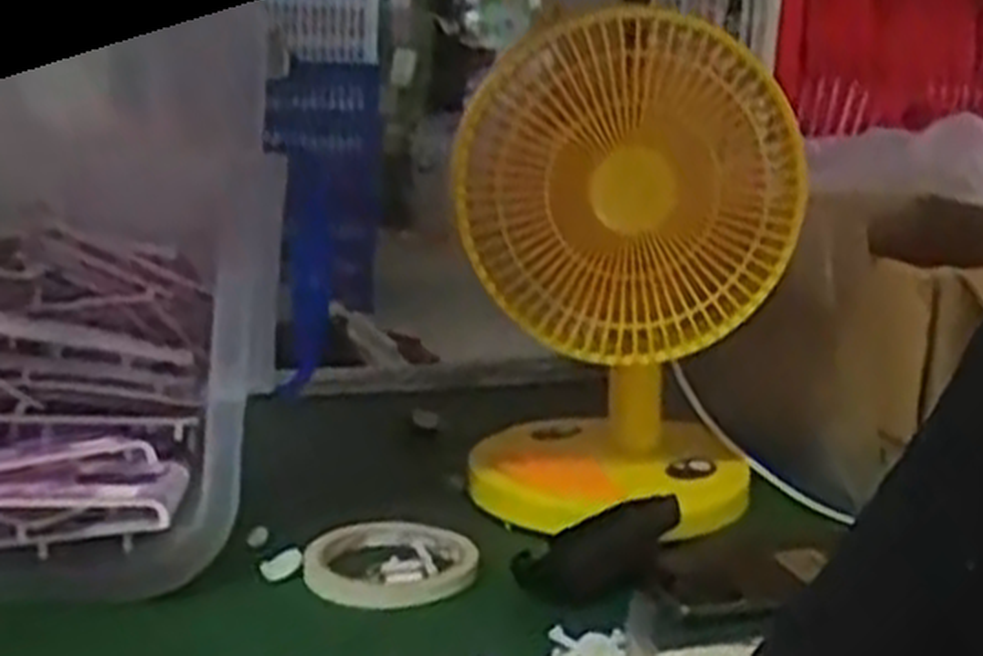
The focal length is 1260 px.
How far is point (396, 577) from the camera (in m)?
0.744
